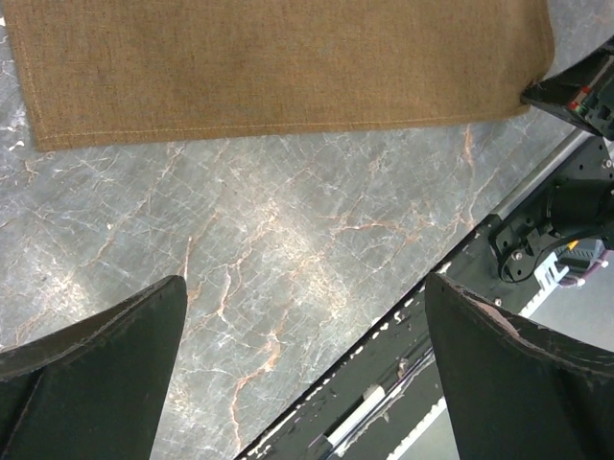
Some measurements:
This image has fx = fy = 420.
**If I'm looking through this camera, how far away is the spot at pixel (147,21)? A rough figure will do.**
29 cm

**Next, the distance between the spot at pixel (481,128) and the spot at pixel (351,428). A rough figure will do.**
32 cm

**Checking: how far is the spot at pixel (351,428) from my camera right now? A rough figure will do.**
39 cm

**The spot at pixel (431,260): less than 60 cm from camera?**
yes

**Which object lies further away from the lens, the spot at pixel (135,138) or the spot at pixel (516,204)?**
the spot at pixel (516,204)

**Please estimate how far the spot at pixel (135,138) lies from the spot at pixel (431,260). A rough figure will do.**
28 cm

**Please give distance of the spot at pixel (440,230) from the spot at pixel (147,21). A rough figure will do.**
31 cm

